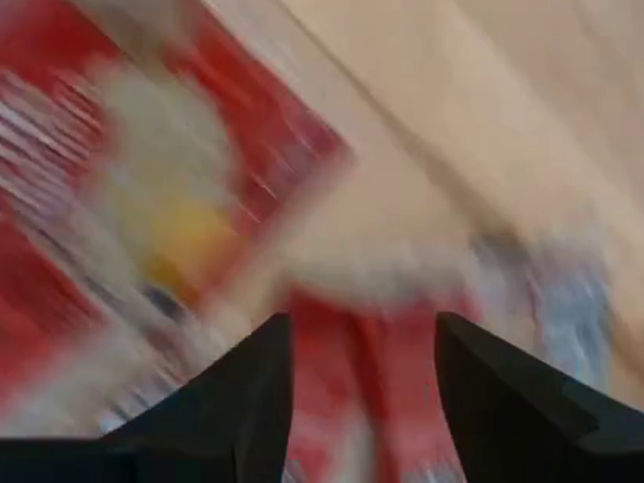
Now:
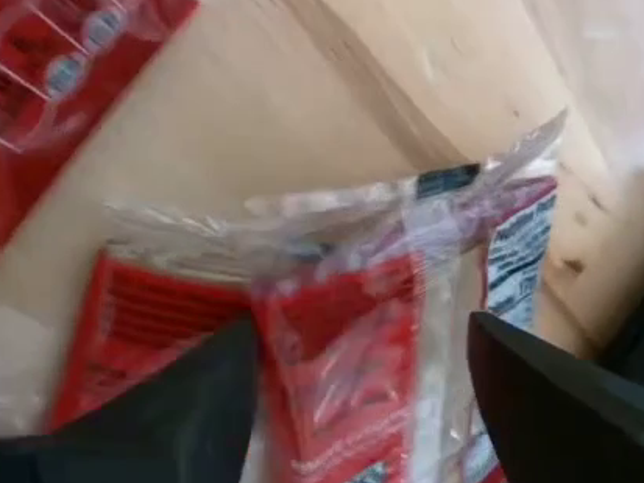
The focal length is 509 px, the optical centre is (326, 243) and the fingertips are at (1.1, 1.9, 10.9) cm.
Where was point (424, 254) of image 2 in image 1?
[485, 305]
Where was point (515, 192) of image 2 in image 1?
[557, 261]
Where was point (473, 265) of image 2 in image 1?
[528, 319]
